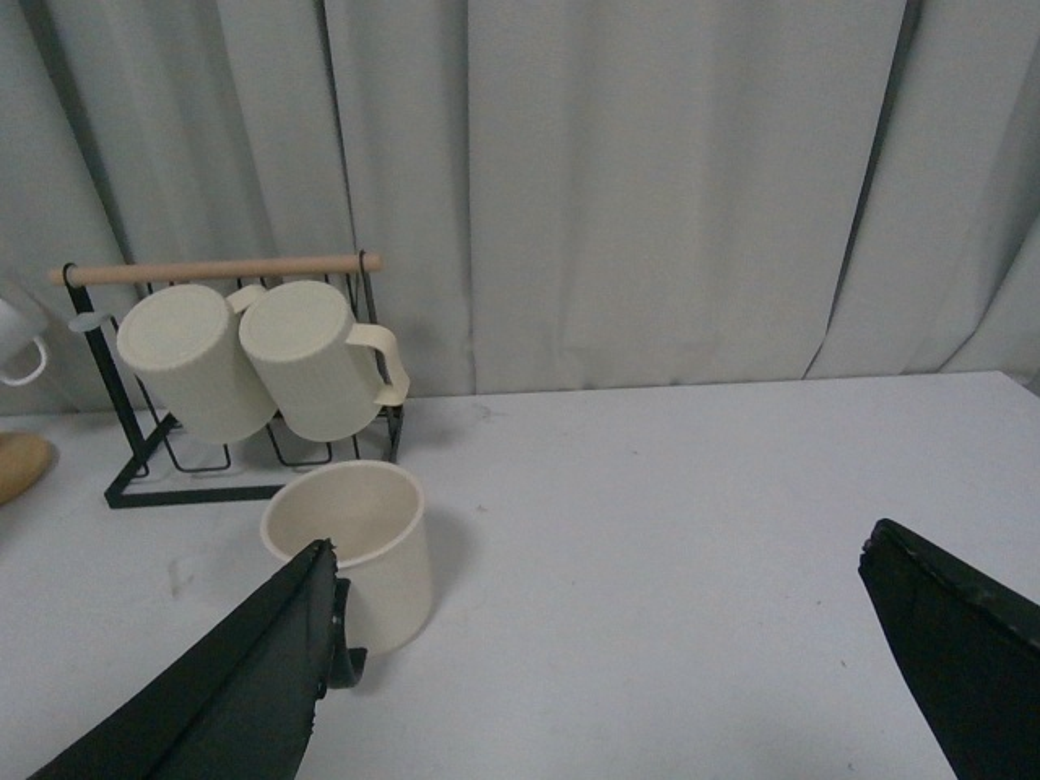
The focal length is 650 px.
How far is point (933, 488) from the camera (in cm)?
51.9
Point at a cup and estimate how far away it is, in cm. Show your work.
Pixel: (363, 504)
Edges: (308, 473), (426, 616)
Size in pixels = √((426 − 308)² + (616 − 473)²) = 185 px
Actual size ≈ 11.6 cm
Depth = focal length × actual size ÷ size in pixels = 650 × 11.6 ÷ 185 = 40.8 cm
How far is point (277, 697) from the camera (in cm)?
8.0
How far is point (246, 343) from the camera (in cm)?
42.6
